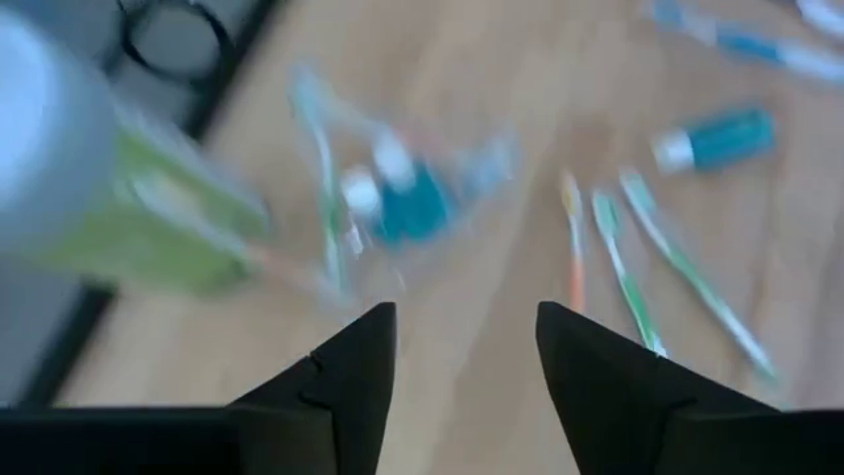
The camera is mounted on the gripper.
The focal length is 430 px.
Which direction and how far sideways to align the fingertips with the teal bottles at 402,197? left: 2.6 cm
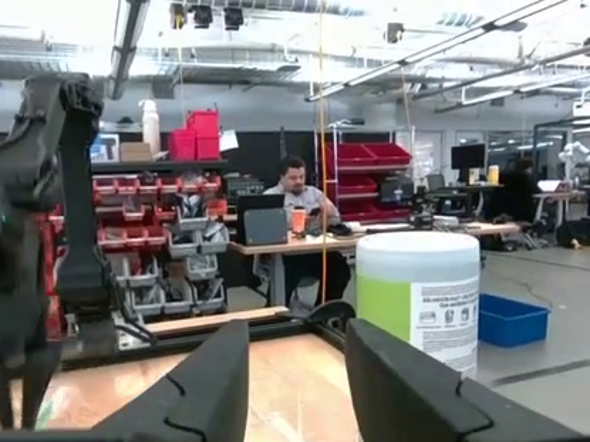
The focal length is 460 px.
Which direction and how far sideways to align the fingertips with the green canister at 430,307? right: 13.3 cm
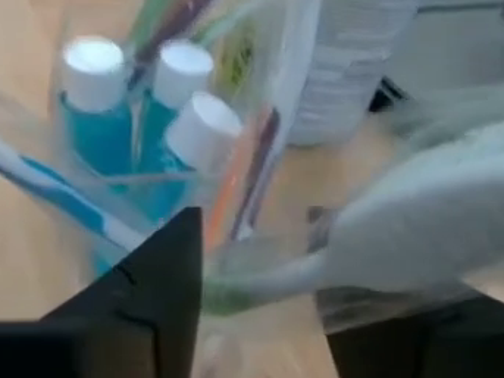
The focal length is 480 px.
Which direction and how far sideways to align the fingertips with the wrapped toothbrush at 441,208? right: 1.8 cm
